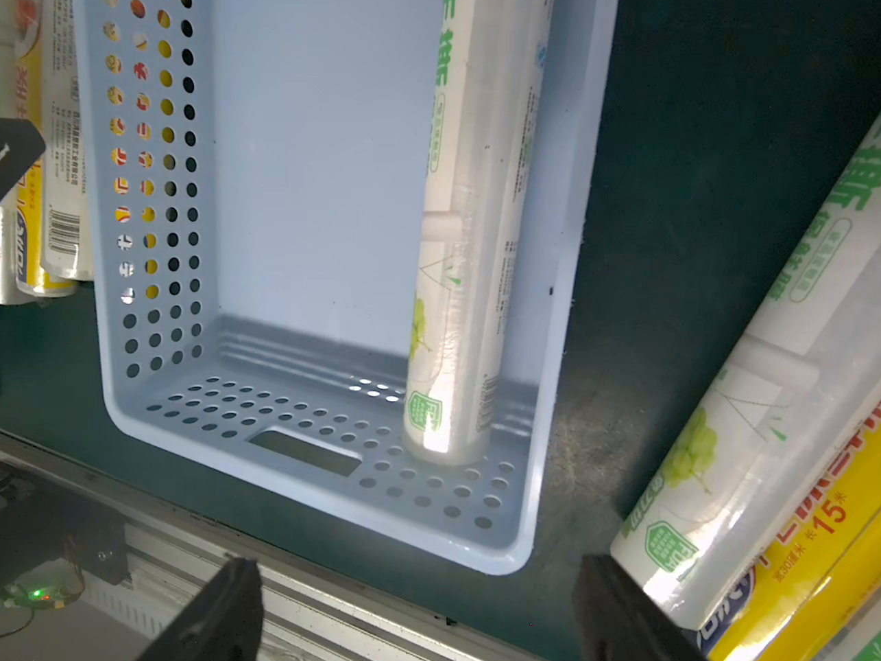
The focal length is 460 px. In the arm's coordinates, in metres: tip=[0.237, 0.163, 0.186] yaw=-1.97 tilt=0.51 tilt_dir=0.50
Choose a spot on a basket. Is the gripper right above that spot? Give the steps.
Basket: pixel (255, 83)
Spot straight below the gripper: (541, 380)
Error right in the image ≈ -0.175 m
Error up in the image ≈ 0.160 m
Image right, in the arm's axes = (cos(yaw), sin(yaw)) = (cos(-1.97), sin(-1.97)) = (-0.389, -0.921)
Image up, in the arm's axes = (-sin(yaw), cos(yaw)) = (0.921, -0.389)
Move = error right × image right + error up × image up = -0.175 × (-0.389, -0.921) + 0.160 × (0.921, -0.389) = (0.215, 0.099) m
Goal = tip + move = (0.237, 0.163) + (0.215, 0.099) = (0.452, 0.262) m
Distance to move = √(0.215² + 0.099²) = 0.237 m
Lined up (within 0.02 m)? 0.237 ≥ 0.02, so no
